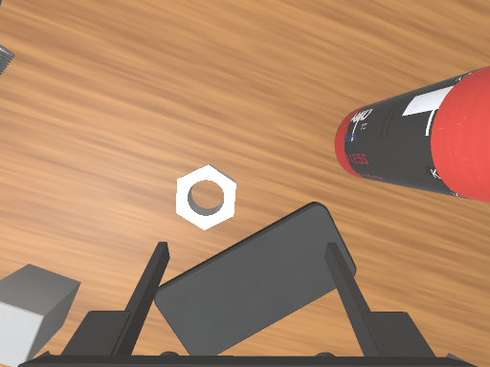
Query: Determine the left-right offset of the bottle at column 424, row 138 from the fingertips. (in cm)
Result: right: 7.5 centimeters
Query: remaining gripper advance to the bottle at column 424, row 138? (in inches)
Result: about 0.5 inches
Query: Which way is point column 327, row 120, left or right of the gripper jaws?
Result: right
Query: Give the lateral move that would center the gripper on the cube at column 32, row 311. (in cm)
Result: left: 12.8 centimeters
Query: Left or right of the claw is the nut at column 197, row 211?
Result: left
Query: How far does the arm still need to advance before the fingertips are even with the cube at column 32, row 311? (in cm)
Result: about 0.5 centimeters
